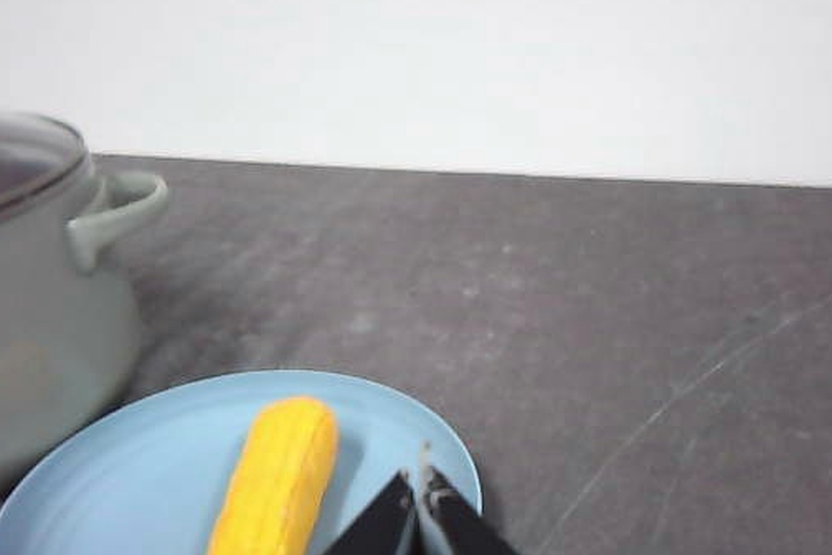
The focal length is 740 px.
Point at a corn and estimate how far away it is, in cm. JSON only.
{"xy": [283, 471], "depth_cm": 30.7}
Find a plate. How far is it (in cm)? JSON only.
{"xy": [96, 544], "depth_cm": 31.9}
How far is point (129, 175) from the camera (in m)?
0.393
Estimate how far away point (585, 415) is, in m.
0.404
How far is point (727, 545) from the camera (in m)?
0.319
